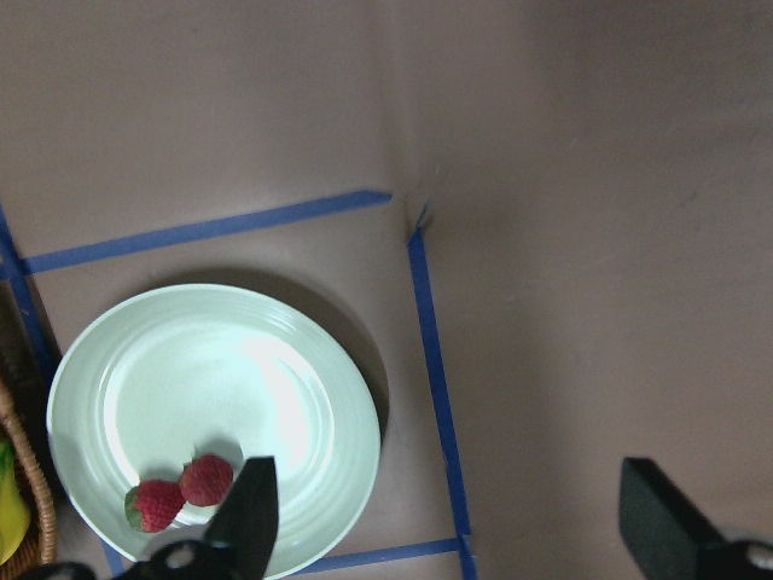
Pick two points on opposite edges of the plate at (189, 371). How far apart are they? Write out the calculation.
Real span ~ 19.7 cm
Edge pixels: (49, 405), (379, 449)
Apparent span = sqrt((379 - 49)**2 + (449 - 405)**2) = 333 px
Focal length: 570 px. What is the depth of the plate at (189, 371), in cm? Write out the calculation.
Depth = focal length * real span / apparent span = 570 * 19.7 / 333 = 33.7 cm
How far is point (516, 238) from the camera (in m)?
0.33
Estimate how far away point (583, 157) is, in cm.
31.8
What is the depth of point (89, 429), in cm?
34.7
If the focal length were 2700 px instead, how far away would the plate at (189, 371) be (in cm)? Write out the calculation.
Depth = focal length * real span / apparent span = 2700 * 19.7 / 333 = 159.7 cm
